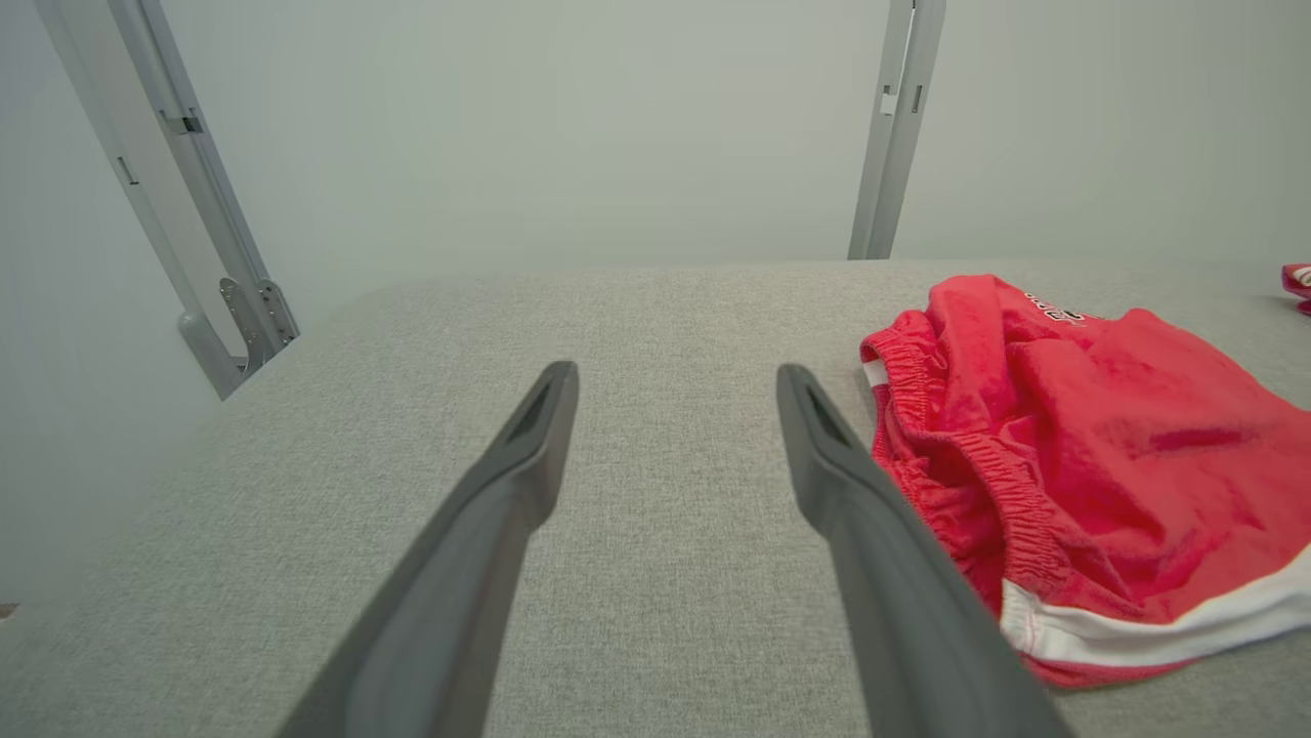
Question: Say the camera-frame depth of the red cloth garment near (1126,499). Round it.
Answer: Depth: 20cm.

